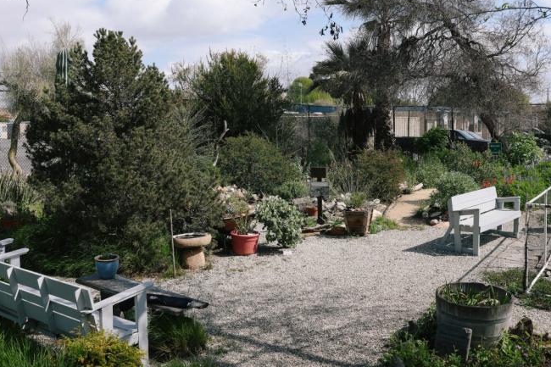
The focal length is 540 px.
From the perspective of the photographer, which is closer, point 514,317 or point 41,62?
point 514,317

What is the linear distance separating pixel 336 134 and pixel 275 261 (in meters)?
11.7

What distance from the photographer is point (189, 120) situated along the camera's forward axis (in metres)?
13.7

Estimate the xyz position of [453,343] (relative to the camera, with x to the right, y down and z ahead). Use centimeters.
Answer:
(143, 128, 427)

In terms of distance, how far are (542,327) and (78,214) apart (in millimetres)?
5571

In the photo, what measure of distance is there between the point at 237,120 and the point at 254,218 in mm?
7672

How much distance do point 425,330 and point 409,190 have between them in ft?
29.8

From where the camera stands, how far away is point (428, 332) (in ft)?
15.6

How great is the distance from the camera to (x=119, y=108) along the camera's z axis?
294 inches

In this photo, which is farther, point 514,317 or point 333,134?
point 333,134

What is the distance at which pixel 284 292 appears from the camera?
6.57 m

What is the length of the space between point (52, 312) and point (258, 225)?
5930 millimetres

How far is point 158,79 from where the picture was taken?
25.2 feet

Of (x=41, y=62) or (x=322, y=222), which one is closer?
(x=322, y=222)

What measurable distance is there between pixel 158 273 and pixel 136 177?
1.31m

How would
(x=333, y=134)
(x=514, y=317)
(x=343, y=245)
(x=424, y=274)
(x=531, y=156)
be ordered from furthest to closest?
(x=333, y=134)
(x=531, y=156)
(x=343, y=245)
(x=424, y=274)
(x=514, y=317)

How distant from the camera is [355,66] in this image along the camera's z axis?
1789 cm

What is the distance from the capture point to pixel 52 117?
7402mm

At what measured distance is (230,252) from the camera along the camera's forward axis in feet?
28.6

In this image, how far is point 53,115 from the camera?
24.2 ft

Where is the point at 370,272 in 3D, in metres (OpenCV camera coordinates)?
(1.31, 1.22, 7.35)

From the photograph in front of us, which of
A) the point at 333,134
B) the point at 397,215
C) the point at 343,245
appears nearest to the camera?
the point at 343,245

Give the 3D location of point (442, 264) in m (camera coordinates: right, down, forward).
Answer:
(2.38, 1.16, 7.60)
